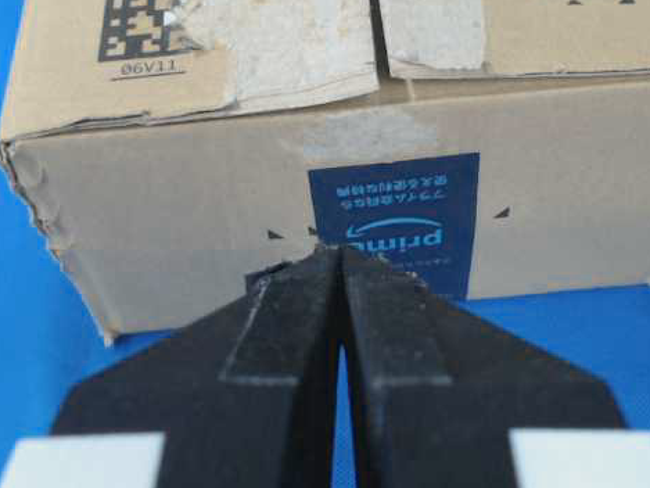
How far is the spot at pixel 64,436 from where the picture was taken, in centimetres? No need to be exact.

9 cm

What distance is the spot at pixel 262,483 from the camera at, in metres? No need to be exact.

0.08 m

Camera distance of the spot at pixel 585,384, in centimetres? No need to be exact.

10 cm

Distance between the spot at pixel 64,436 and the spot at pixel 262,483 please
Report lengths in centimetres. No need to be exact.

2 cm

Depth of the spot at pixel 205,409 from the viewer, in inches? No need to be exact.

4 in

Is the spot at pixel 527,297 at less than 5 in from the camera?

no

